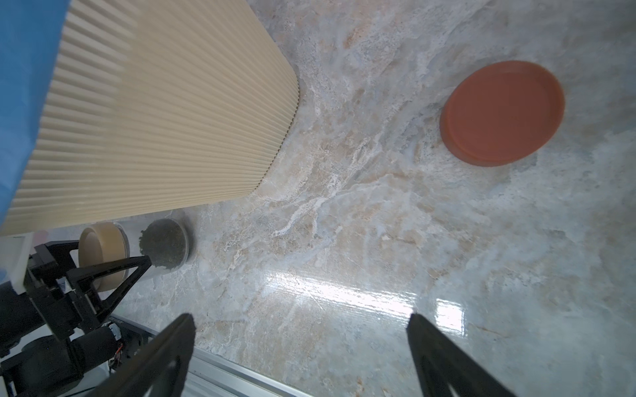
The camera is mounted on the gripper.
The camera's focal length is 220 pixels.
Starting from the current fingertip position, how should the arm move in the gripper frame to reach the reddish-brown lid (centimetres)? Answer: Right 17.1cm, then up 6.3cm, then forward 14.3cm
